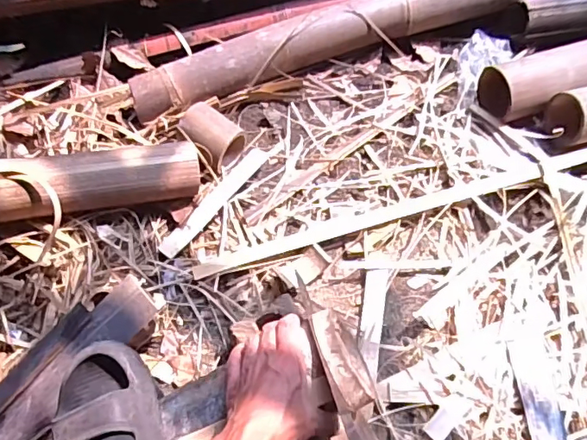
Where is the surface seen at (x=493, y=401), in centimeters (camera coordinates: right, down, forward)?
(21.4, 19.6, 57.2)

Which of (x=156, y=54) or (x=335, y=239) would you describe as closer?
(x=335, y=239)

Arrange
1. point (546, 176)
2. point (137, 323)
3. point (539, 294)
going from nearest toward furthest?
point (137, 323), point (539, 294), point (546, 176)

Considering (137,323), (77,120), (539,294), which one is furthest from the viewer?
(77,120)

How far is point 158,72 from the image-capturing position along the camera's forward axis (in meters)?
0.75

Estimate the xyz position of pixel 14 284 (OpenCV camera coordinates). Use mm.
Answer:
(-364, 84, 648)

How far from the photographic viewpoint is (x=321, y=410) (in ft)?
1.50

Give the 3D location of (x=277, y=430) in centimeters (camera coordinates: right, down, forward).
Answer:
(-1.2, 15.8, 38.5)

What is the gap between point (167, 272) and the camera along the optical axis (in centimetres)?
65.8

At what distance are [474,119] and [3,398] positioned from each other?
70.6cm

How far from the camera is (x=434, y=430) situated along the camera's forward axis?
56.0cm

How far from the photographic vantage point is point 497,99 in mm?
759

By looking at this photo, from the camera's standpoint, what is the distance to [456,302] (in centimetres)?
62.8

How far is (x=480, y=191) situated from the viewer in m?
0.70

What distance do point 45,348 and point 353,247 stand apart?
38.8 centimetres

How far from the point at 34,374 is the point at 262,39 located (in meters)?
0.54

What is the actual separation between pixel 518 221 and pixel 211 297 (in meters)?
0.42

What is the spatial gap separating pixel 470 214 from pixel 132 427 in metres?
0.50

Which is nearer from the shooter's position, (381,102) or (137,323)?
(137,323)

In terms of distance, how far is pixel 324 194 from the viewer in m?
0.72

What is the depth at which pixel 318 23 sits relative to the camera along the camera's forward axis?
0.78 m

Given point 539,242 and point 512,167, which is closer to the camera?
point 539,242

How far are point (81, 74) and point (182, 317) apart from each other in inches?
17.51
